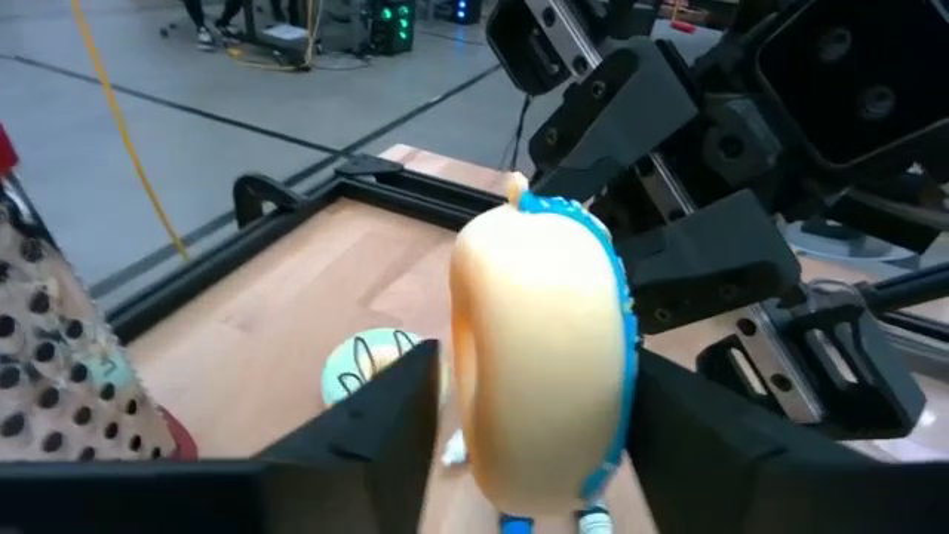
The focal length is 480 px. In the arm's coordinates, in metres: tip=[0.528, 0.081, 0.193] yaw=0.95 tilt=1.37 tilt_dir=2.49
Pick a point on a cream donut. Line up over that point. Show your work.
Cream donut: pixel (541, 303)
Going straight down, the gripper lands: below the picture
Error right in the picture ≈ -0.002 m
Error up in the picture ≈ -0.015 m, after correcting for the viewing angle (in raw pixels, the point is above the landing spot)
Picture right, in the arm's axes = (cos(yaw), sin(yaw)) = (cos(0.95), sin(0.95)) = (0.582, 0.813)
Picture up, in the arm's axes = (-sin(yaw), cos(yaw)) = (-0.813, 0.582)
Move = error right × picture right + error up × picture up = -0.002 × (0.582, 0.813) + (-0.015) × (-0.813, 0.582) = (0.011, -0.010) m
New position = tip + move = (0.528, 0.081) + (0.011, -0.010) = (0.539, 0.071) m
Length of the move = √(0.011² + (-0.010)²) = 0.015 m
Lined up already (within 0.02 m)? 0.015 < 0.02, so yes
